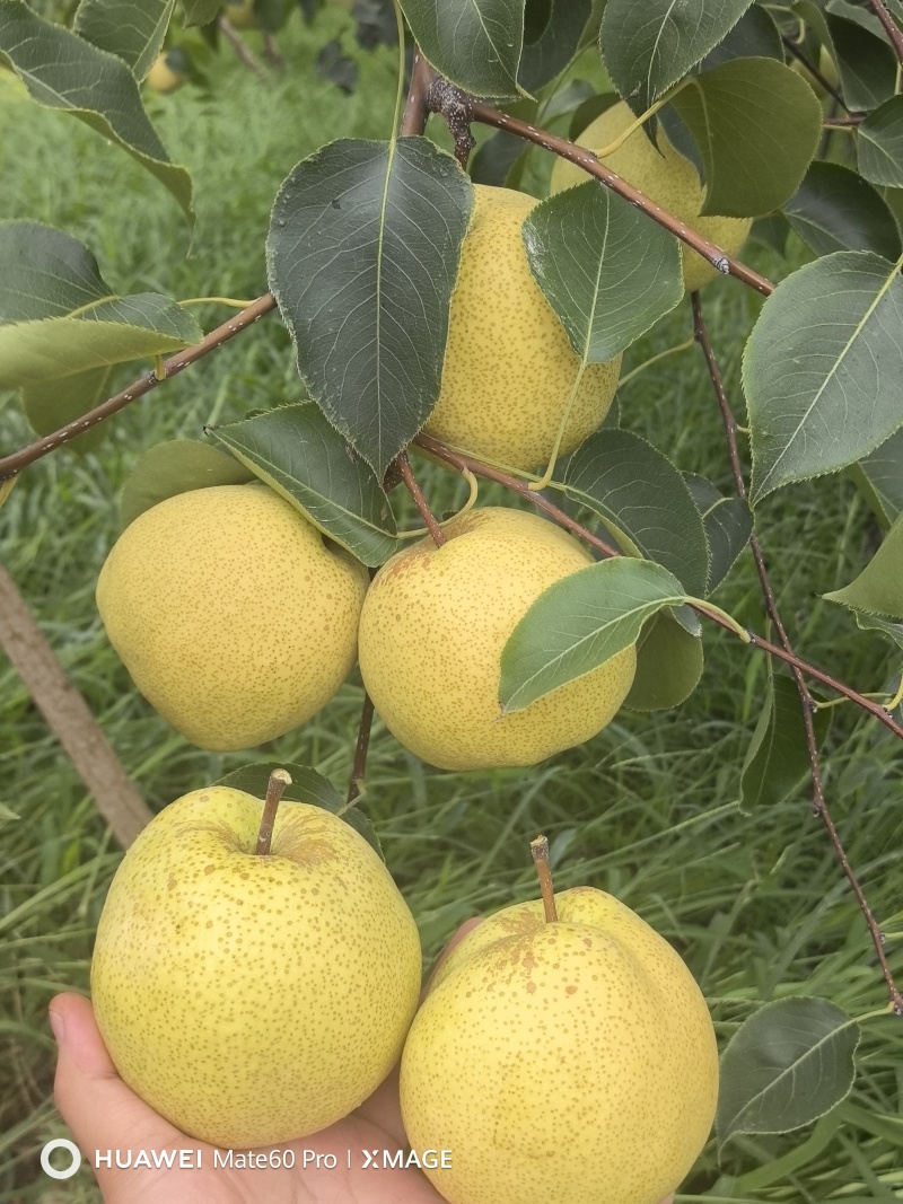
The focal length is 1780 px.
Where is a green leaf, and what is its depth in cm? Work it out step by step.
Position in the image: (370, 282)
Edge pixels: (373, 142), (377, 472)
Size in the image = √((377 - 373)² + (472 - 142)²) = 330 px
Actual size ≈ 9.2 cm
Depth = focal length × actual size / size in the image = 1780 × 9.2 / 330 = 49.6 cm
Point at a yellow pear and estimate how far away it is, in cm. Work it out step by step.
Position in the image: (254, 970)
Edge pixels: (226, 787), (272, 1144)
Size in the image = √((272 - 226)² + (1144 - 787)²) = 360 px
Actual size ≈ 9.8 cm
Depth = focal length × actual size / size in the image = 1780 × 9.8 / 360 = 48.5 cm
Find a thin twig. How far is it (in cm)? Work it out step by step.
Position in the image: (601, 174)
Edge pixels: (435, 85), (772, 287)
Size in the image = √((772 - 435)² + (287 - 85)²) = 393 px
Actual size ≈ 11.4 cm
Depth = focal length × actual size / size in the image = 1780 × 11.4 / 393 = 51.6 cm
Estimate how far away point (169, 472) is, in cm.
56.0
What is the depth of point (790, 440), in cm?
47.2
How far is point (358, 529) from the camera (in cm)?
52.9
